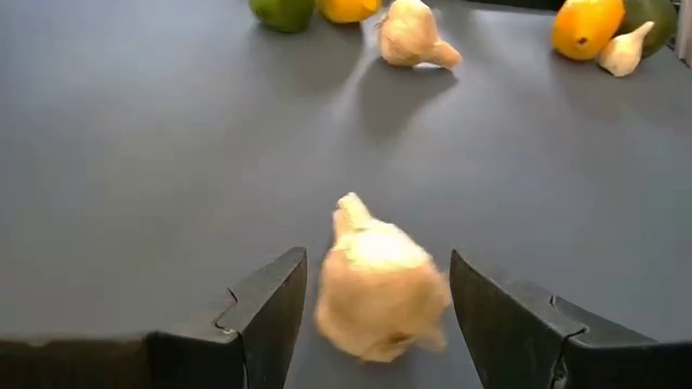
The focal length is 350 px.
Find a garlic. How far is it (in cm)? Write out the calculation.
Location: (621, 53)
Edges: (617, 36), (641, 55)
Size in the image = √((641 - 617)² + (55 - 36)²) = 31 px
Physical size ≈ 2.5 cm
Distance = focal length × physical size / size in the image = 350 × 2.5 / 31 = 28.2 cm
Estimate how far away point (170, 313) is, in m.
0.13
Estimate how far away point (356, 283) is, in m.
0.11
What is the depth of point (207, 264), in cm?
14.2
